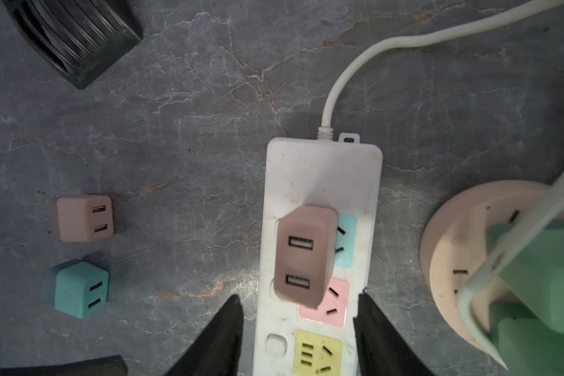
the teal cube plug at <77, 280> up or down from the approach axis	down
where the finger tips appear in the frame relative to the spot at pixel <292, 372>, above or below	above
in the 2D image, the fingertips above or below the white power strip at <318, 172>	below
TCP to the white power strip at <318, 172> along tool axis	7 cm
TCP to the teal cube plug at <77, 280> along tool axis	9 cm
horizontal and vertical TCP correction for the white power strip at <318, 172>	right 1 cm, then up 3 cm
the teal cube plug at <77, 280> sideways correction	left 22 cm
